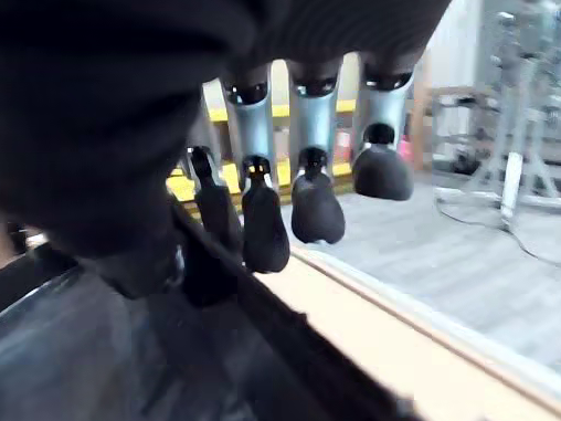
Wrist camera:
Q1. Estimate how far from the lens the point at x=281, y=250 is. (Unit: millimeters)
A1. It's 124 mm away.

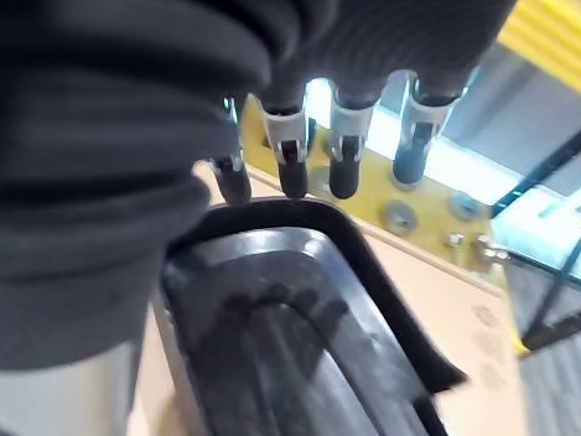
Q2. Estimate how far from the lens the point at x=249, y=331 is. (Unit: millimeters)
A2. It's 220 mm away.

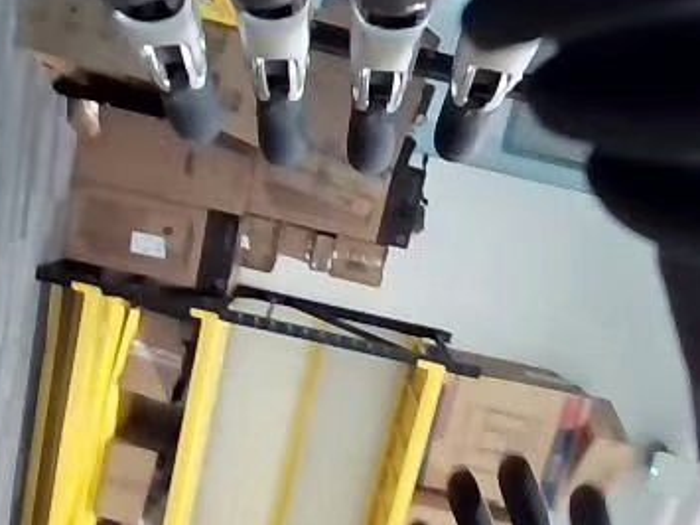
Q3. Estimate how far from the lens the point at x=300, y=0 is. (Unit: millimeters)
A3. It's 122 mm away.

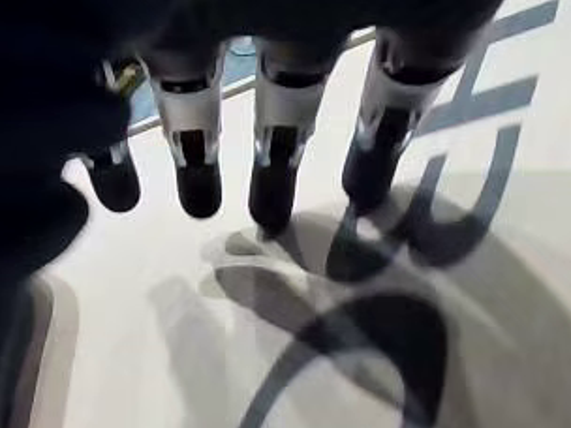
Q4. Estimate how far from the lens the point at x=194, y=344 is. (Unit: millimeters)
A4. It's 148 mm away.

